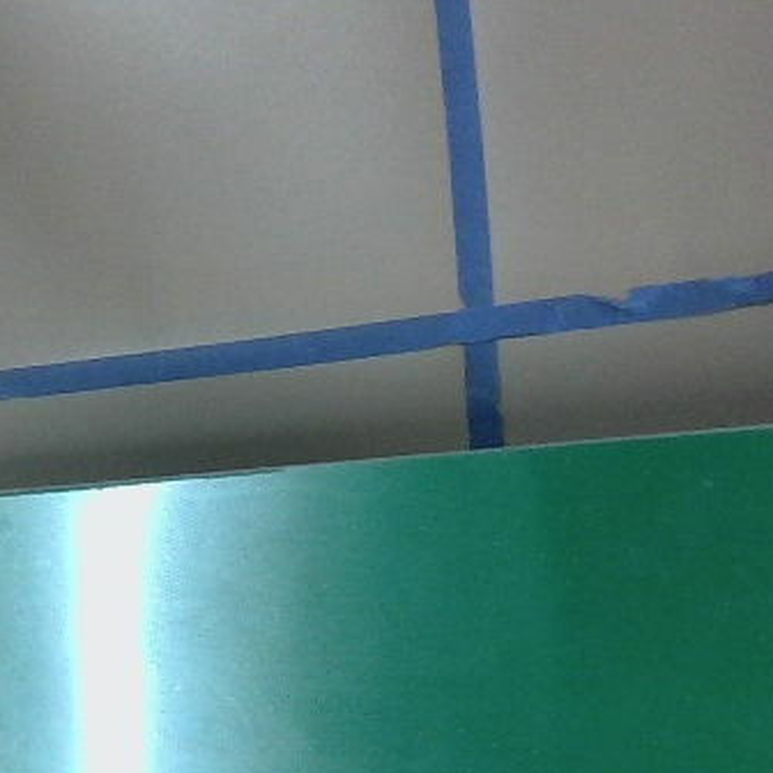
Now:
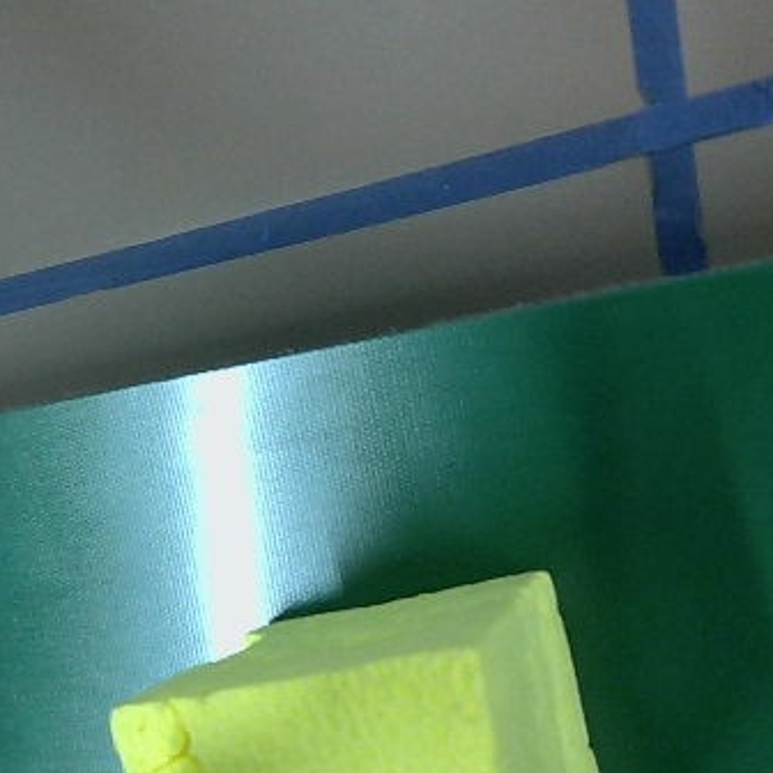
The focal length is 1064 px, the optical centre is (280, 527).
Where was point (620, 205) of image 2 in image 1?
[440, 381]
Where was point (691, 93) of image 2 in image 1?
[497, 302]
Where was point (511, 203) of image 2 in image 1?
[358, 368]
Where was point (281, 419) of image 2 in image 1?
[155, 526]
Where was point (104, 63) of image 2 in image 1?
[41, 213]
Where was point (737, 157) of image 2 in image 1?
[529, 355]
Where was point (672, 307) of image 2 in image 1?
[448, 473]
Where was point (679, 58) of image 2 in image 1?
[491, 275]
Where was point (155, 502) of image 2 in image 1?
[47, 583]
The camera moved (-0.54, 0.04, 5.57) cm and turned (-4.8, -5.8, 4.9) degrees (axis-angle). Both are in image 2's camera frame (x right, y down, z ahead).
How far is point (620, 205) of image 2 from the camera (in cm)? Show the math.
Same point in image 1: (440, 381)
Lens distortion: small
Without the rotation = (440, 381) rotated by (4.8, 5.8, -4.9) degrees = (538, 267)
Disparity in x = 538 - 620 = -82 px
Pixels from centre = 538 - 280 = 258 px
Depth = (focal length * move right - pixels from centre * move ahead) / disparity = (1064 * (-0.54) - 258 * 5.57) / (-82) = (-574.56 - 1437.06) / (-82) = -2011.62 / (-82) = 24.5 cm
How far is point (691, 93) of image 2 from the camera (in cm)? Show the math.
Same point in image 1: (497, 302)
Lens distortion: small
Without the rotation = (497, 302) rotated by (4.8, 5.8, -4.9) degrees = (593, 176)
Disparity in x = 593 - 691 = -98 px
Pixels from centre = 593 - 280 = 313 px
Depth = (focal length * move right - pixels from centre * move ahead) / disparity = (1064 * (-0.54) - 313 * 5.57) / (-98) = (-574.56 - 1743.41) / (-98) = -2317.97 / (-98) = 23.7 cm
